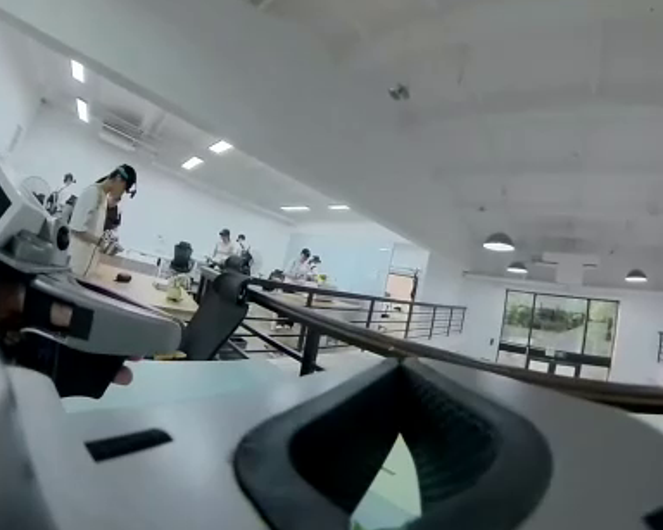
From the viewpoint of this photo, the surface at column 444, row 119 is 305.9 cm away.
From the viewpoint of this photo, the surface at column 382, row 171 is 366.3 cm away.
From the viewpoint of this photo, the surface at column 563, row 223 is 421.8 cm away.
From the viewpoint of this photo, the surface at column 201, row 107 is 197.0 cm away.
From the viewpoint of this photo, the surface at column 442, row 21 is 164.7 cm away.
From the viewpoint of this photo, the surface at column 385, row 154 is 359.7 cm away.
